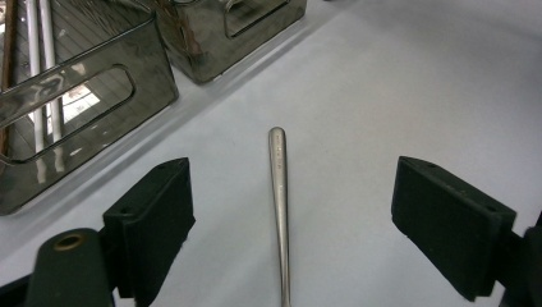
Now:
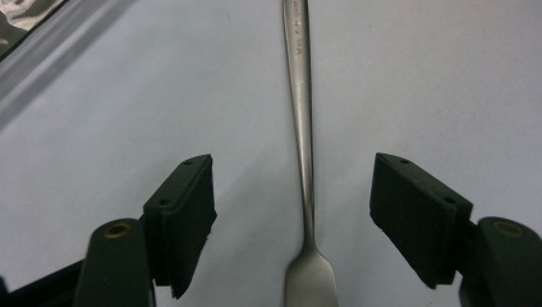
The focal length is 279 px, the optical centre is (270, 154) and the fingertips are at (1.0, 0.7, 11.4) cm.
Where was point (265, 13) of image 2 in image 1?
[257, 142]
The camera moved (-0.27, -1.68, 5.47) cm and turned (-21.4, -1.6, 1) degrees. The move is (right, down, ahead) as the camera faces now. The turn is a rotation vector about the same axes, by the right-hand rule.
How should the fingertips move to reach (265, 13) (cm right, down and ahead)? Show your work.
Match in image 1: (257, 142)
Lens distortion: small, but there's too little parallax to triangulate reliably
Estimated depth ≈ 14.4 cm
Right of the camera = (x − centre x) × depth / focal length = (265 − 270) × 14.4 / 279 = -0.3 cm
Down from the camera = (y − centre y) × depth / focal length = (13 − 154) × 14.4 / 279 = -7.3 cm
Offset = (right, down, depth) − fingertips = (-0.3, -7.3, 14.4) − (1.0, 0.7, 11.4) = (-1.3, -8.0, 3.0) cm
Between the fingers? no
